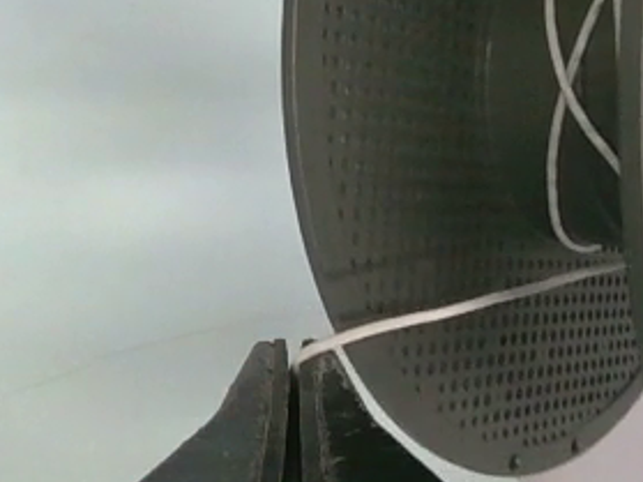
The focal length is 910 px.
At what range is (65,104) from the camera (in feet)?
1.816

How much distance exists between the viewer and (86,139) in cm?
55.1

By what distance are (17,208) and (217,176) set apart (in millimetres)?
147

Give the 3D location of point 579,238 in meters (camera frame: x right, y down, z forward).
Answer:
(0.062, 0.000, 0.218)

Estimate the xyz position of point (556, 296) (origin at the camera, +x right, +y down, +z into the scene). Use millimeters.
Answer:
(59, 14, 227)

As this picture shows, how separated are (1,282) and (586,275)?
339 millimetres

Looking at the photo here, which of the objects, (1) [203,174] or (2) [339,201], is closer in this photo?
(2) [339,201]

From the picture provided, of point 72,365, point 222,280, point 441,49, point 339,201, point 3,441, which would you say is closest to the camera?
point 339,201

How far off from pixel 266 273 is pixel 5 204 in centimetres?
17.3

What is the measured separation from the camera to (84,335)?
0.489 metres

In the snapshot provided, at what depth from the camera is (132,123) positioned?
1.901 feet

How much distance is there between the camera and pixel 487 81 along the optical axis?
218 mm

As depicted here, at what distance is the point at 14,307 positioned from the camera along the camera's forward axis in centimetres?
47.2

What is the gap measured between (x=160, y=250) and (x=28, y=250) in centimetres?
8.4

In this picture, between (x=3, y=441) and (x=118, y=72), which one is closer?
(x=3, y=441)

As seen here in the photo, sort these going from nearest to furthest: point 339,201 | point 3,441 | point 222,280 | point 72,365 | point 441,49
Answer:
point 339,201
point 441,49
point 3,441
point 72,365
point 222,280

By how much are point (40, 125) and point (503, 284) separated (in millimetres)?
389

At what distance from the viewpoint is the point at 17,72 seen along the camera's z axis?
54.3 centimetres

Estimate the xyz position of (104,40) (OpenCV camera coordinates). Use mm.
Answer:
(-144, -133, 599)

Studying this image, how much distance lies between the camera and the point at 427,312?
0.192 meters

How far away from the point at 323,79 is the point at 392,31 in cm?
2.4

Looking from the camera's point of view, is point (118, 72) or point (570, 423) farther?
point (118, 72)

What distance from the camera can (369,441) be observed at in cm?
10.0
